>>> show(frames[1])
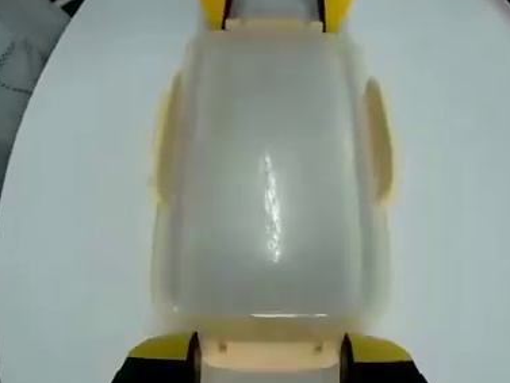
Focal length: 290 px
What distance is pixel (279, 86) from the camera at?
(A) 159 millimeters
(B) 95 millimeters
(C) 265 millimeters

A

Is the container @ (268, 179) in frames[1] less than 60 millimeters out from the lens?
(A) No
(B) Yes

A

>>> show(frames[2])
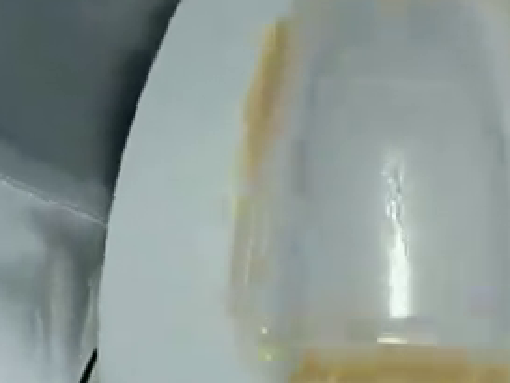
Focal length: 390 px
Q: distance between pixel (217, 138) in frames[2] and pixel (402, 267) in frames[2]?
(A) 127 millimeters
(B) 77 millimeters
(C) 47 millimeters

A

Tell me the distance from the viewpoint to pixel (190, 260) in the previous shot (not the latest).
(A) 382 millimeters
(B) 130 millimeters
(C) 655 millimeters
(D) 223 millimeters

B

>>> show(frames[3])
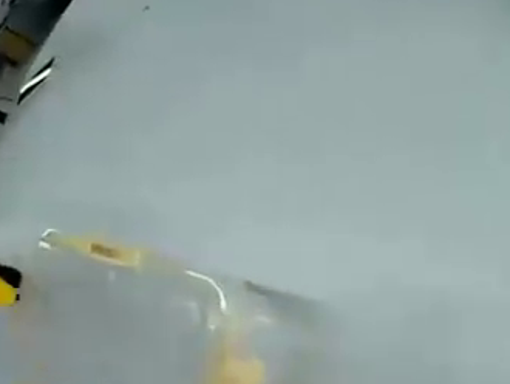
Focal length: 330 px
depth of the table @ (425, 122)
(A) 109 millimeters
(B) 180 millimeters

B

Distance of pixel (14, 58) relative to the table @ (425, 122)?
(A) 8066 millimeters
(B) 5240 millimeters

B

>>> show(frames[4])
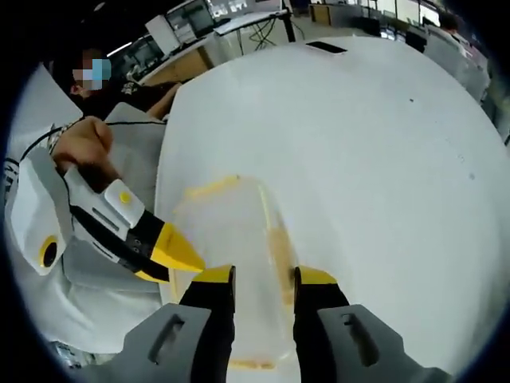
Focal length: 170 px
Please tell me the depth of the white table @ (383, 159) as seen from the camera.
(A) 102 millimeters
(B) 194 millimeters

B

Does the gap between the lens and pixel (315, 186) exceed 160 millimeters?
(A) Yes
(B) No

A

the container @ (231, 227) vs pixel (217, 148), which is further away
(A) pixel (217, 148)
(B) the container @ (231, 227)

A

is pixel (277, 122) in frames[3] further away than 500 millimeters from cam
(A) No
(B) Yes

A

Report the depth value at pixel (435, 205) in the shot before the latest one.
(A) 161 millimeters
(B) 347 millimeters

A

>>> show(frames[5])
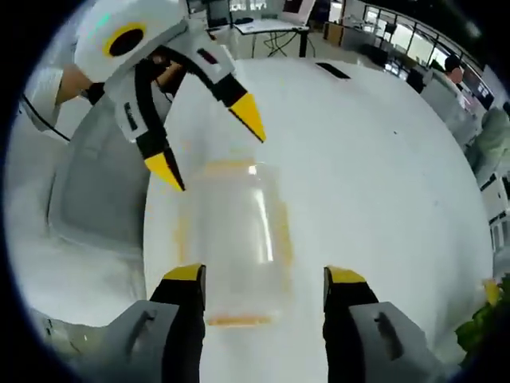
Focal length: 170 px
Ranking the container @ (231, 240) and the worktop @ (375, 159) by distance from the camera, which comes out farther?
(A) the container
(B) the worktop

B

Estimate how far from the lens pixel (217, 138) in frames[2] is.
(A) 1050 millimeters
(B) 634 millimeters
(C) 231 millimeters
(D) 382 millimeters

C

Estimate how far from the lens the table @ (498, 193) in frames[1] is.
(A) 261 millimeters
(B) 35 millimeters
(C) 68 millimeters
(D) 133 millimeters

D

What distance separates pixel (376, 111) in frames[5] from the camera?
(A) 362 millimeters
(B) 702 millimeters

A

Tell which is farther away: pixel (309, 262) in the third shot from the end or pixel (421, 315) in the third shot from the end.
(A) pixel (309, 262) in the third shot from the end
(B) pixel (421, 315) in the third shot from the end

A

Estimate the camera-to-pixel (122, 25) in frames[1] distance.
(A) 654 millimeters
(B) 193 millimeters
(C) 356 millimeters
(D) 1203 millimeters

B

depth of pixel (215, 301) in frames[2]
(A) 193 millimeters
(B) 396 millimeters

A

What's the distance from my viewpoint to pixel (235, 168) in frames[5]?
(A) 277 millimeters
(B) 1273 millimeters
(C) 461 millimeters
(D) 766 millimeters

A

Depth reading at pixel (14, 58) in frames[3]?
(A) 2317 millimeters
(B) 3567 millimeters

B

